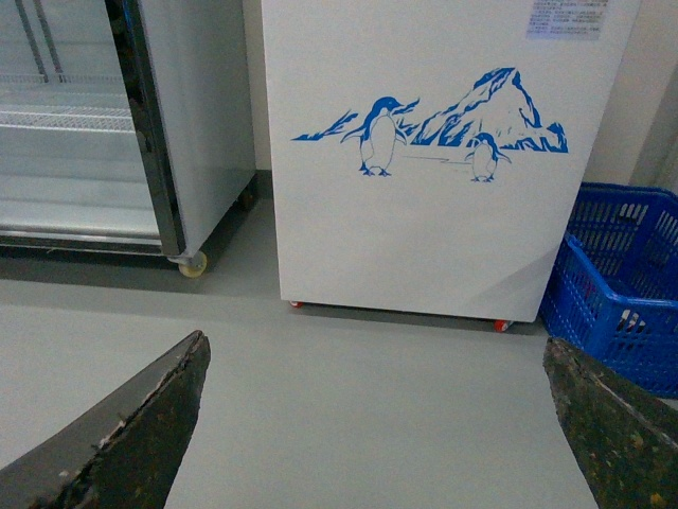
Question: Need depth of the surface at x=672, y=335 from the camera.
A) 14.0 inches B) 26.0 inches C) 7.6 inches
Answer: B) 26.0 inches

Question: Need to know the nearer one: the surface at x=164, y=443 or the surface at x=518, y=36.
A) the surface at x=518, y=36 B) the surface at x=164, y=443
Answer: B) the surface at x=164, y=443

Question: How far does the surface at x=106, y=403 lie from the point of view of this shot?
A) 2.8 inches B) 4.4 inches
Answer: A) 2.8 inches

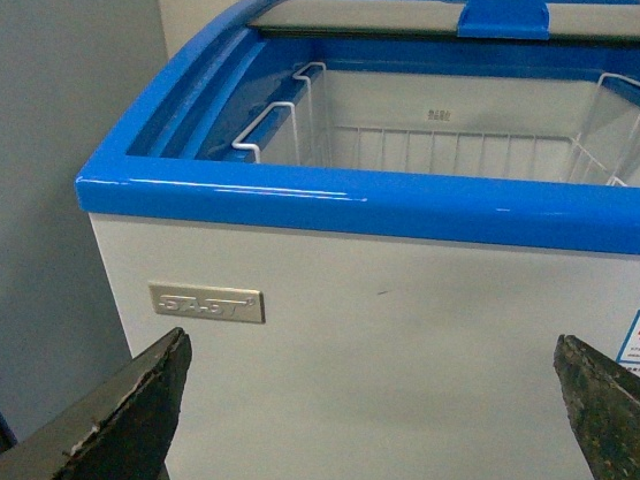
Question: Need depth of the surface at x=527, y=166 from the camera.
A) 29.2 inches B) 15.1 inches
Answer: A) 29.2 inches

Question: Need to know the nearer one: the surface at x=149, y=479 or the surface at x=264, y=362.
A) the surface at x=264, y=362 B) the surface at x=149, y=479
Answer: B) the surface at x=149, y=479

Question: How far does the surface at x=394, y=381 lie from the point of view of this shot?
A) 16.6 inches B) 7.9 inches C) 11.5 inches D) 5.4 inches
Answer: C) 11.5 inches

